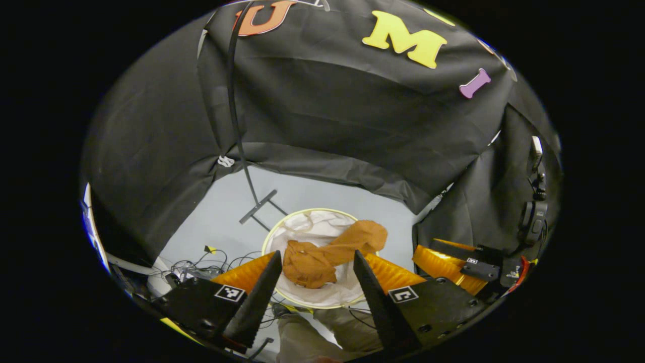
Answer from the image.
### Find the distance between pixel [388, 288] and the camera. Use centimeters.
7.8 cm

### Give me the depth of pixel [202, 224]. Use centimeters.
76.7 cm

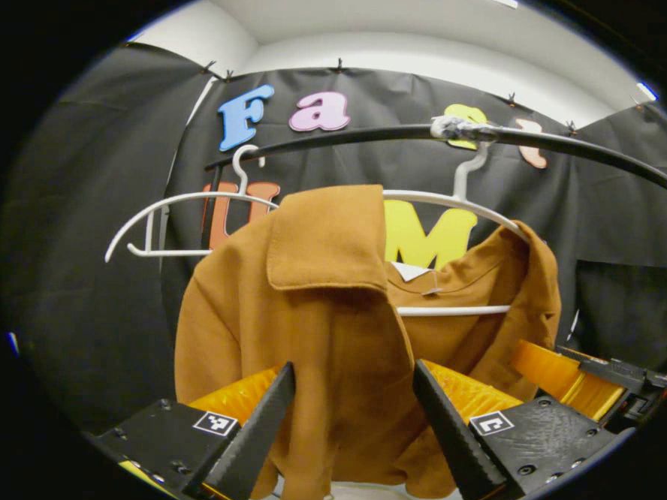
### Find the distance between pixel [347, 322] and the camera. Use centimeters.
12.8 cm

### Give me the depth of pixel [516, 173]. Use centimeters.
57.0 cm

